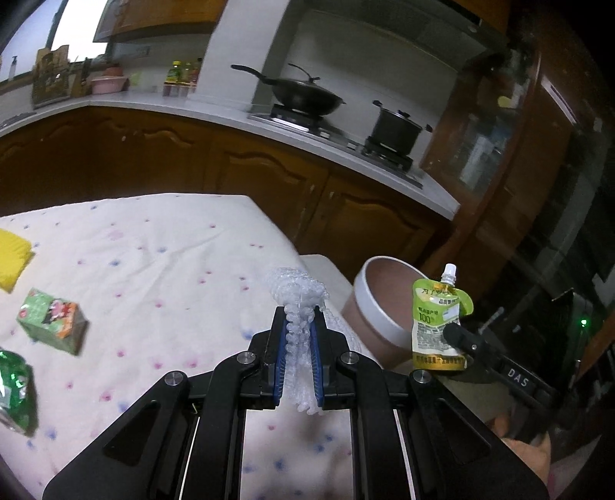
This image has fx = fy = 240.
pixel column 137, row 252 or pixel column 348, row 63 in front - Pixel column 137, row 252
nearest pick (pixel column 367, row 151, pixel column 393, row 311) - Pixel column 393, row 311
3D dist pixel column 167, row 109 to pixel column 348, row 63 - 923 mm
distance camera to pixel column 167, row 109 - 723 mm
